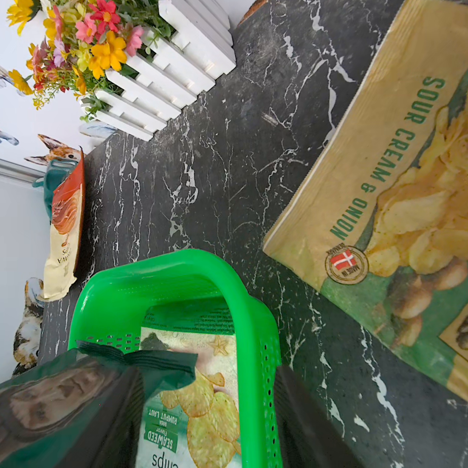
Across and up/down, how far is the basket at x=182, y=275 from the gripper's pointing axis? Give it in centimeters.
2.5 cm to the left; 7.1 cm down
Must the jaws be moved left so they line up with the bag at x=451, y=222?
no
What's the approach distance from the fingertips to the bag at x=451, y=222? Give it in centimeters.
9.6 cm
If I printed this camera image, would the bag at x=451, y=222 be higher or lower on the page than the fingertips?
higher
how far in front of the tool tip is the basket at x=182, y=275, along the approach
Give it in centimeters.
14.4 cm
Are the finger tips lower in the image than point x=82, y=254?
yes
